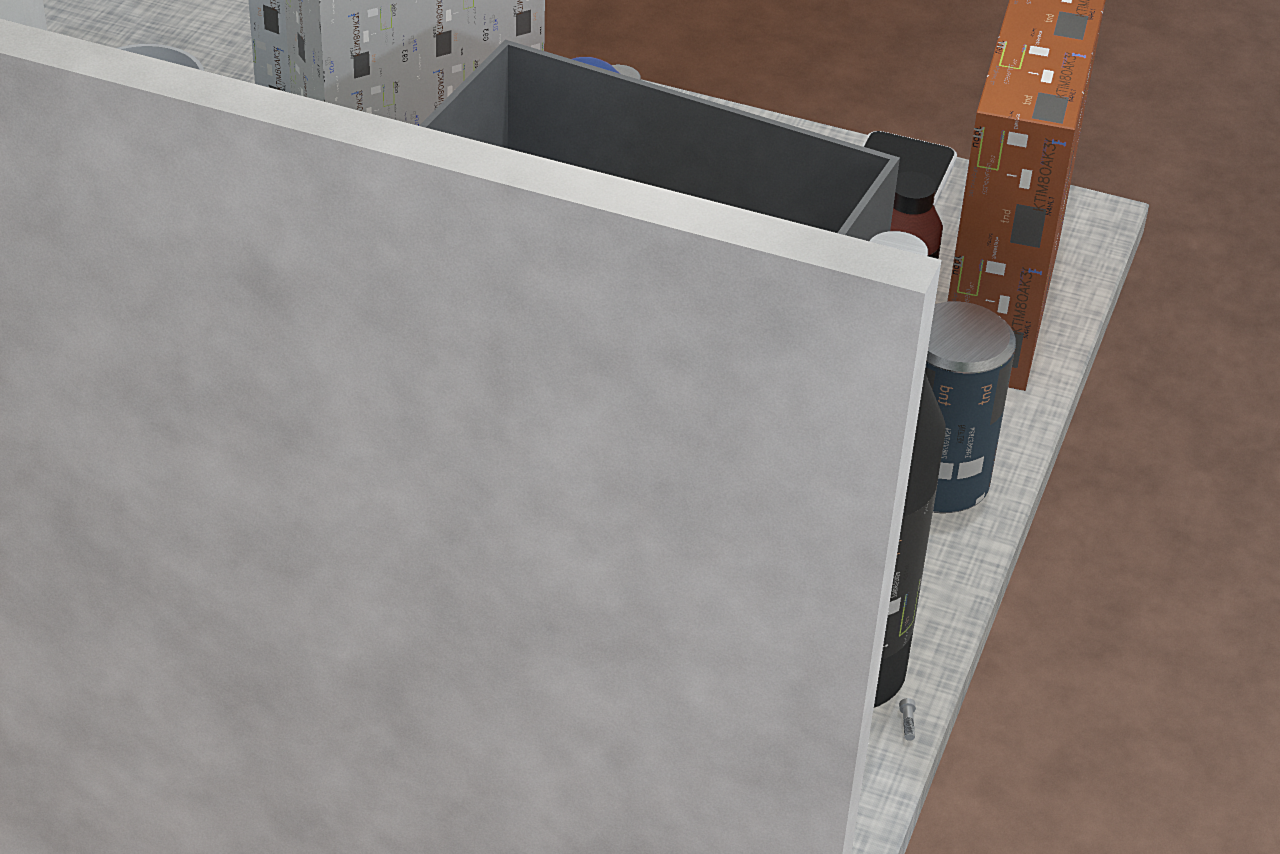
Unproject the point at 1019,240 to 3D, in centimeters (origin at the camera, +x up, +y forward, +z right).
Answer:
(11.7, 153.0, 23.8)

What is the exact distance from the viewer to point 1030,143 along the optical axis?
1.48 metres

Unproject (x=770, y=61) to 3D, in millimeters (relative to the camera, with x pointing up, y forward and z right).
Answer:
(487, 3248, 174)

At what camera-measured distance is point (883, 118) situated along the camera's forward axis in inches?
124.27

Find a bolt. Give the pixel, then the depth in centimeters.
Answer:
(908, 718), 137.4 centimeters

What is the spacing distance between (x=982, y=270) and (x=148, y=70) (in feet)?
2.54

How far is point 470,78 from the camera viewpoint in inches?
57.56

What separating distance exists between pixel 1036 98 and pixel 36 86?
29.83 inches

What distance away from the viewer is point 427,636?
1.01 metres

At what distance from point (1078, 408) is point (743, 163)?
1.35 m

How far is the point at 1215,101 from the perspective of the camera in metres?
3.22

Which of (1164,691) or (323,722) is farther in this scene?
(1164,691)

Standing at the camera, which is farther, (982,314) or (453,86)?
(453,86)

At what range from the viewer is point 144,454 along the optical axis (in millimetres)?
1005

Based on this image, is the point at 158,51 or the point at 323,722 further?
the point at 158,51

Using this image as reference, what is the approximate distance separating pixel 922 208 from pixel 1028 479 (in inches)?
7.59

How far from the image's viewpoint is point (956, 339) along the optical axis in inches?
57.04

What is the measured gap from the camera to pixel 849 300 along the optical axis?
82.1cm
